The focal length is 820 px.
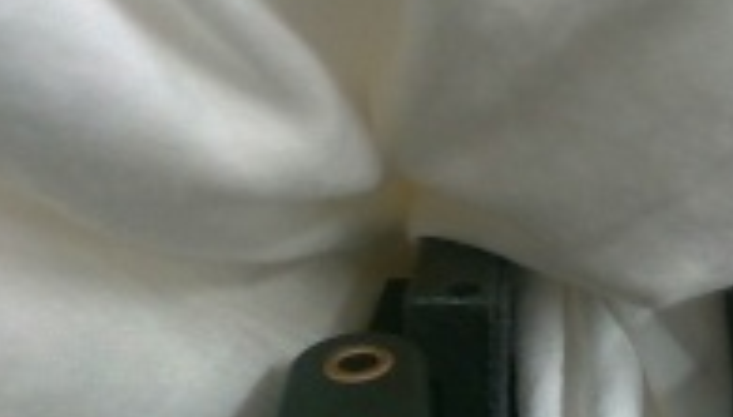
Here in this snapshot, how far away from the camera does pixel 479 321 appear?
0.077 m

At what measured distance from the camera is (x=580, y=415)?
0.087 meters

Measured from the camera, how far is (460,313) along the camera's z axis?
77mm

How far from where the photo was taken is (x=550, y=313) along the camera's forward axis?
88 millimetres

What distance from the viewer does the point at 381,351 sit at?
0.074 metres

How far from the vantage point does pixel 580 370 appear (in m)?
0.088
